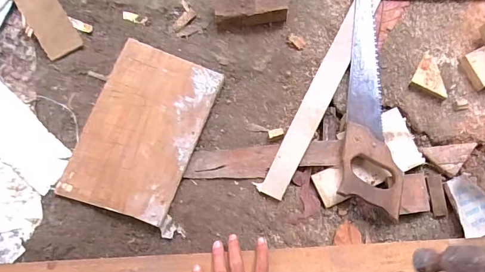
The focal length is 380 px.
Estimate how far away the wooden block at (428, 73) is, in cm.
60.9
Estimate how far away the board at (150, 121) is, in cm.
59.2
